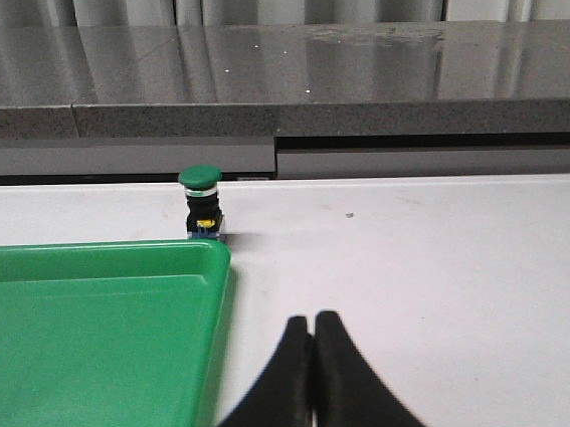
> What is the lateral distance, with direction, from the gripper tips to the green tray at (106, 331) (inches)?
6.1 in to the left, approximately.
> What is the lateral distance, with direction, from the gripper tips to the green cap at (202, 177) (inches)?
3.9 in to the left, approximately.
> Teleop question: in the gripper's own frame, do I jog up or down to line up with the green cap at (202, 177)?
You'd move down.
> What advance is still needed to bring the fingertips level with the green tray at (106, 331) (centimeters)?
21.7 cm forward.
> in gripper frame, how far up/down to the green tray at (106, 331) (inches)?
The gripper should go 5.4 in down.
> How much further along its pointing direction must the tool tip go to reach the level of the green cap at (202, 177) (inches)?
Looks like 12.5 in.
